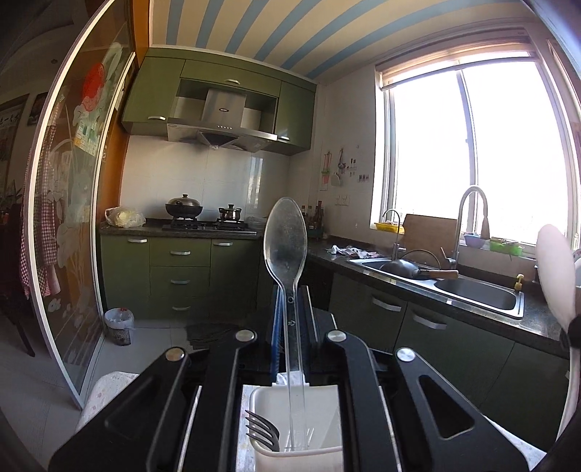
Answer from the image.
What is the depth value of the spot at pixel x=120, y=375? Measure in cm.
Its depth is about 23.7 centimetres.
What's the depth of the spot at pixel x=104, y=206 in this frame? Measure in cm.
Approximately 127.5 centimetres.
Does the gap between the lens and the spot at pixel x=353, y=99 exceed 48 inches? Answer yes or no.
yes
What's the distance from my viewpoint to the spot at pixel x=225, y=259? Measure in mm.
Depth: 1651 millimetres.
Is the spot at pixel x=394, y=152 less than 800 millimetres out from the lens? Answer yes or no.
no
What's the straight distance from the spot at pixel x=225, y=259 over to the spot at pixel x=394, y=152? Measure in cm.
Approximately 150.3 centimetres.
